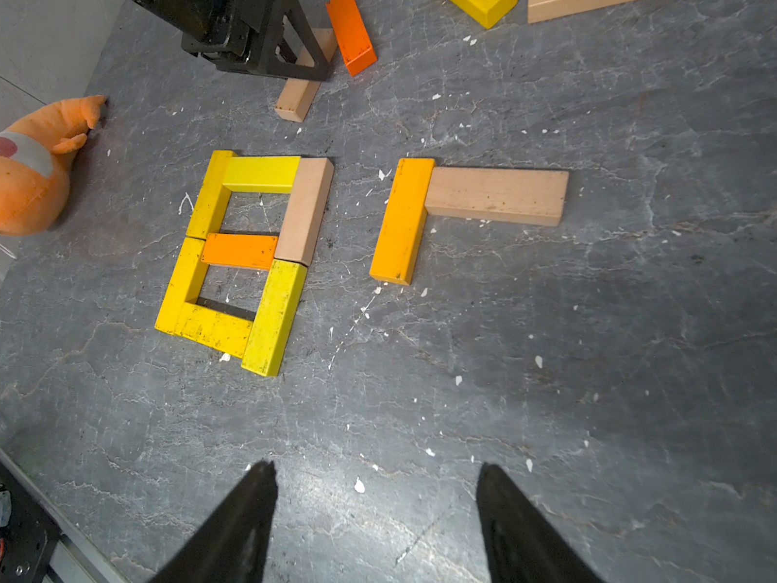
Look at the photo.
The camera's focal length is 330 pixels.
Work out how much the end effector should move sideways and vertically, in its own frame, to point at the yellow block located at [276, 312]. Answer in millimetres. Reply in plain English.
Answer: Aligning the claw with the yellow block located at [276, 312] in the gripper frame takes 89 millimetres to the left and 48 millimetres down.
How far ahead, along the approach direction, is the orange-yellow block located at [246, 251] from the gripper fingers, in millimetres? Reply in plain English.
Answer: The approach-axis offset between the TCP and the orange-yellow block located at [246, 251] is 219 millimetres.
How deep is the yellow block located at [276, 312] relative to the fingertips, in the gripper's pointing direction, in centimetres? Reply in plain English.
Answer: For the fingertips to be even with the yellow block located at [276, 312], the arm must advance 17.2 centimetres.
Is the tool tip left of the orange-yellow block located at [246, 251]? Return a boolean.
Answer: false
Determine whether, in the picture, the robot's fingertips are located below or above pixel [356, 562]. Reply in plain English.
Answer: In the picture, the robot's fingertips are above pixel [356, 562].
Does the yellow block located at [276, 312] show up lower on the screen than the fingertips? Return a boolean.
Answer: False.
